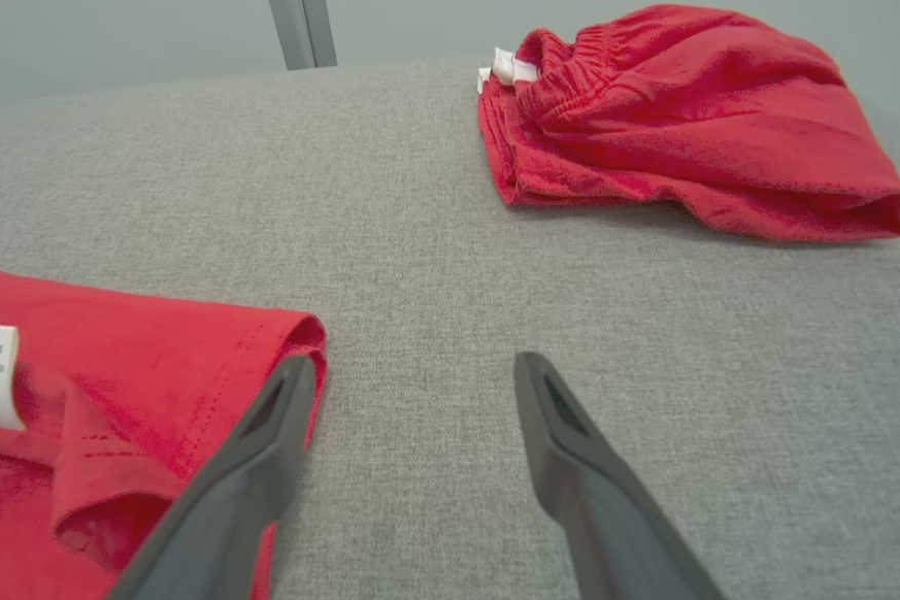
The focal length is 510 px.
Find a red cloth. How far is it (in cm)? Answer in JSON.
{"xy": [690, 109], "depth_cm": 19.5}
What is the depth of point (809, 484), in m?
0.14
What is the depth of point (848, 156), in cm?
18.0
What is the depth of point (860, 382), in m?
0.15
